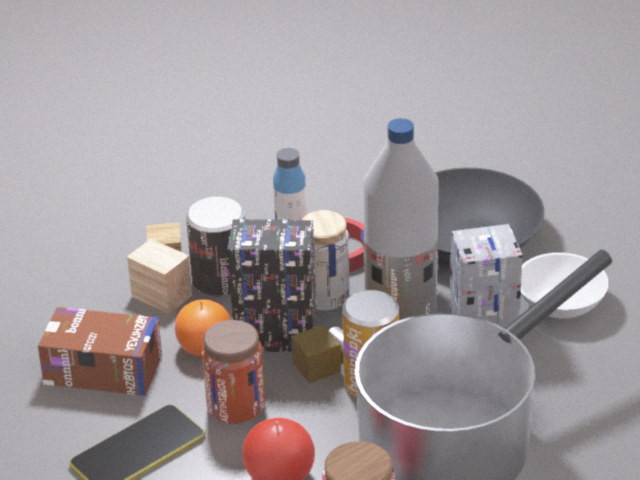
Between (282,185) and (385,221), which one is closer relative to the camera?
(385,221)

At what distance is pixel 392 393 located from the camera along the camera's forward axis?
6.966 feet

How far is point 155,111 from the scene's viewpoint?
2.66 meters

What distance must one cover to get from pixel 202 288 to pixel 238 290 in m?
0.15

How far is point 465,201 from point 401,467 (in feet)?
1.82

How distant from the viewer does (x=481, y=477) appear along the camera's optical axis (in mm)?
1976

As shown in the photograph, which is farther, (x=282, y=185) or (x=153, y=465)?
(x=282, y=185)

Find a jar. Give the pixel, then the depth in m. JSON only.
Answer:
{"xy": [233, 371], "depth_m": 2.053}

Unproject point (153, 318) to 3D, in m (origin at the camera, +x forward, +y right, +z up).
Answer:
(2.173, -0.202, -0.095)

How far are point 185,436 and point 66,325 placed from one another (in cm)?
21.3

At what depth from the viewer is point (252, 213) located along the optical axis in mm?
2447

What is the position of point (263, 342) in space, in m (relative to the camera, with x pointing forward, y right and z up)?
(2.203, -0.069, -0.126)

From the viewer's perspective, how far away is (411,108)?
264.8cm

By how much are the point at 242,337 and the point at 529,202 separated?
1.688 ft

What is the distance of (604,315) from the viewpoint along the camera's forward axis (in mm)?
2251

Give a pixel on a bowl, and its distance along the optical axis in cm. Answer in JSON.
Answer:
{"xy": [551, 274], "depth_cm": 229.5}

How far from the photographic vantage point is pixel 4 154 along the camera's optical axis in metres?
2.58

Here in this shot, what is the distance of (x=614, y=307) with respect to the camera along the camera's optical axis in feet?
7.42

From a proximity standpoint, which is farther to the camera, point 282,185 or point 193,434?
point 282,185
